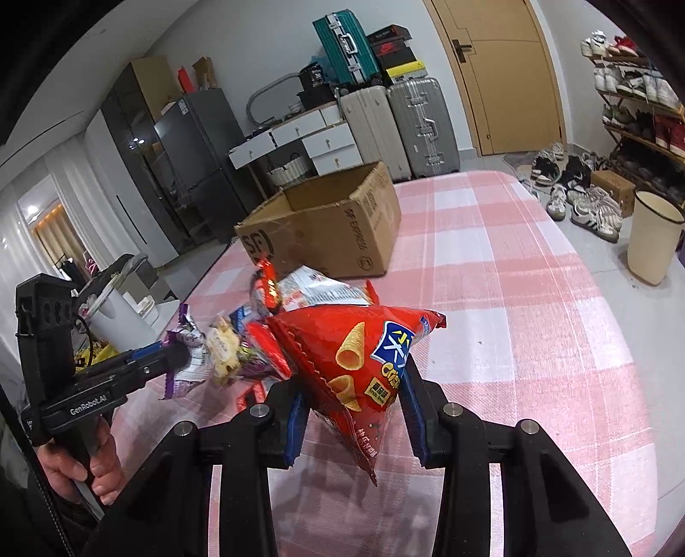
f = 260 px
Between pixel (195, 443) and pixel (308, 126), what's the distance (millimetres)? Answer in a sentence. The direct distance between pixel (195, 443) and pixel (308, 126) works out to 2271 mm.
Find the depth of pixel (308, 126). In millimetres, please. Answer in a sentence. Pixel (308, 126) lies at roughly 1797 mm from the camera.
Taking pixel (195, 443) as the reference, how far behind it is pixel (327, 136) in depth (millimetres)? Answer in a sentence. With pixel (195, 443) set to zero depth, pixel (327, 136) sits at 1780 mm.
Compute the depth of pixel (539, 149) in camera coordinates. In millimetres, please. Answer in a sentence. The distance from the camera to pixel (539, 149) is 1918 mm.
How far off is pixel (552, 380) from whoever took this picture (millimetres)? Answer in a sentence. Judging by eye, pixel (552, 380) is 178 mm from the camera.
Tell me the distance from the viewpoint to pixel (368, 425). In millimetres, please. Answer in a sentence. Pixel (368, 425) is at a depth of 100 mm.
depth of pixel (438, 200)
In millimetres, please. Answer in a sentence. Pixel (438, 200) appears at a camera distance of 494 mm.
